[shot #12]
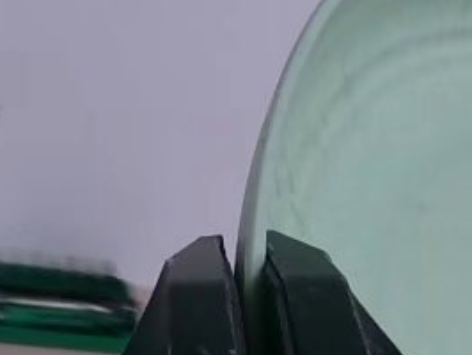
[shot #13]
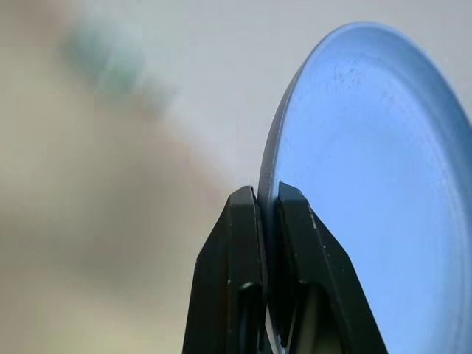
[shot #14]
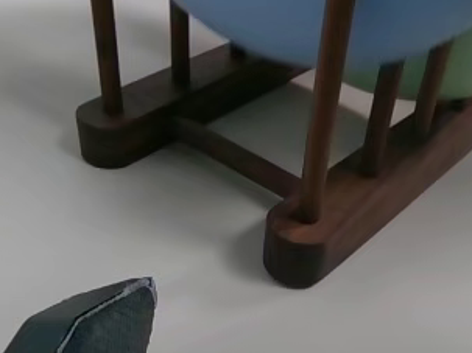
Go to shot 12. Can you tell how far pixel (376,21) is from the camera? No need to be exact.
~14 cm
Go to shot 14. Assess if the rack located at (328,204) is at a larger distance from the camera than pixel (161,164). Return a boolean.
False
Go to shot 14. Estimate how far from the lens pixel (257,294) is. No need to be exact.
~20 cm
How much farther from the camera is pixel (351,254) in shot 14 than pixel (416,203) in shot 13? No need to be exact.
5 cm
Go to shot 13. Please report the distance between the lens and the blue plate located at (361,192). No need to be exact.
~14 cm
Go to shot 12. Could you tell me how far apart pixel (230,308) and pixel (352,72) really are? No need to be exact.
~8 cm
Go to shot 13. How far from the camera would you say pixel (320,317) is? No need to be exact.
~6 cm
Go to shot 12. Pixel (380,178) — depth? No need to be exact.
~14 cm
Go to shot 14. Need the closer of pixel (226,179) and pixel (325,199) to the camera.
Pixel (325,199)
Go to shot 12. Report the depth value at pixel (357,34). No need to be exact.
~14 cm
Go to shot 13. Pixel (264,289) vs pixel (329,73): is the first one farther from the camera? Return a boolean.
False
